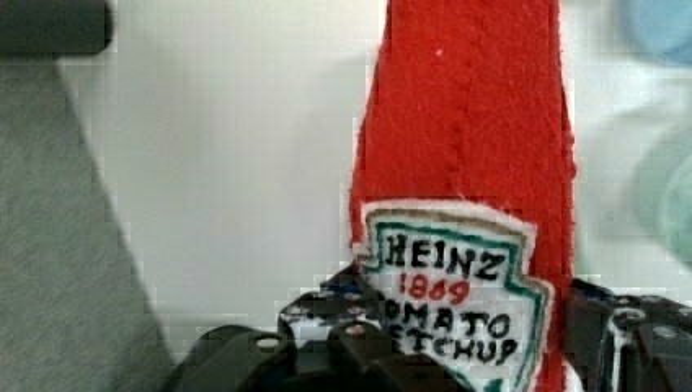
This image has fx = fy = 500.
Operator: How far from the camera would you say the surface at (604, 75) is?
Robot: Roughly 467 mm.
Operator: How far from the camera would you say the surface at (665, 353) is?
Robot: Roughly 98 mm.
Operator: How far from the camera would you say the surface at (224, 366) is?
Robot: Roughly 96 mm.
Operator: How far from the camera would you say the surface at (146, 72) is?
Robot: Roughly 440 mm.
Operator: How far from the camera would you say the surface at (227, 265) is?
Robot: Roughly 442 mm.
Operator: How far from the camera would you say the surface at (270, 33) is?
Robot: Roughly 447 mm.
